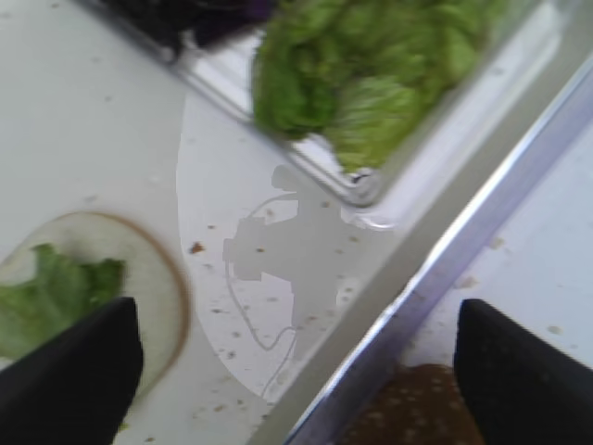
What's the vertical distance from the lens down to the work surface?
22 centimeters

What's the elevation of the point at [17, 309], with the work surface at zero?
2 centimeters

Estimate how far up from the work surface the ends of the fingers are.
10 centimeters

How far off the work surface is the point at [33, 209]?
0 centimeters

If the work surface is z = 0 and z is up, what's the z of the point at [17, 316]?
2 centimeters

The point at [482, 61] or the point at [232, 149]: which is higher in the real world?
the point at [482, 61]

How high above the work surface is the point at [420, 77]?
2 centimeters

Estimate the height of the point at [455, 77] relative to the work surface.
4 centimeters

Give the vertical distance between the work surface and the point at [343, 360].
2 centimeters

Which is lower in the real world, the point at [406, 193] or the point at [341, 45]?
the point at [341, 45]

